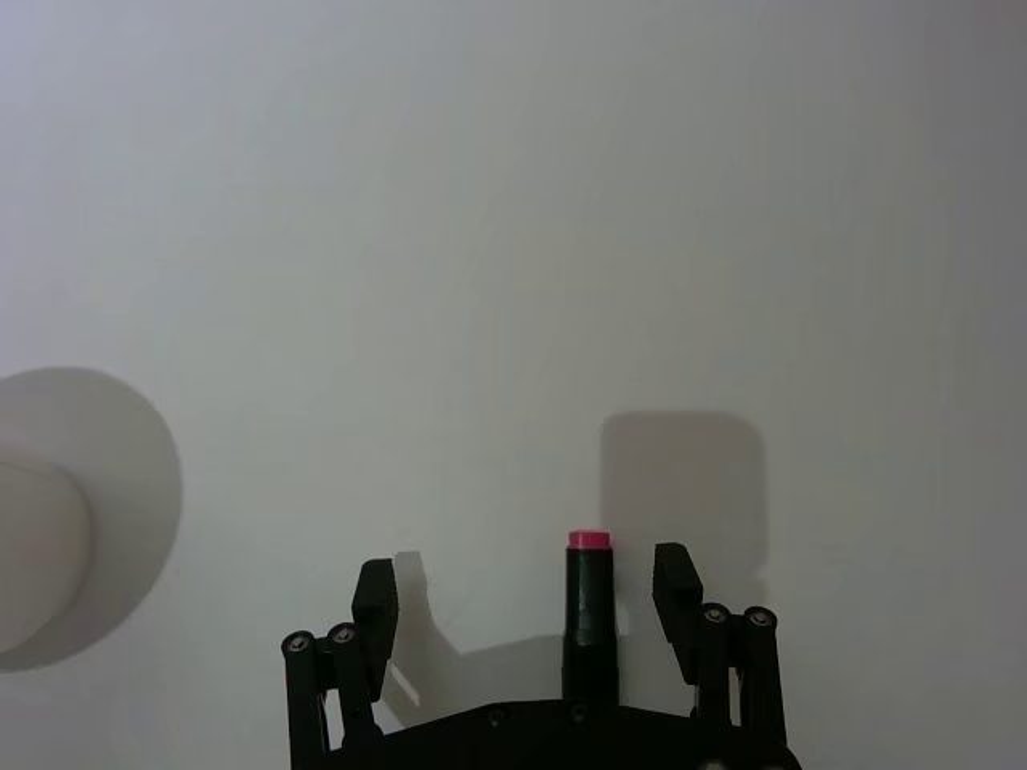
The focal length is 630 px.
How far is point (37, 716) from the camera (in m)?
0.191
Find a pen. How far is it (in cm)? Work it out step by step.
Position in the image: (589, 616)
Edge pixels: (565, 619), (615, 619)
Apparent size = 615 - 565 = 50 px
Actual size: about 1.5 cm
Depth = focal length * actual size / apparent size = 630 * 1.5 / 50 = 18.9 cm
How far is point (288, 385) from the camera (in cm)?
22.0
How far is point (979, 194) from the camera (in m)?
0.243
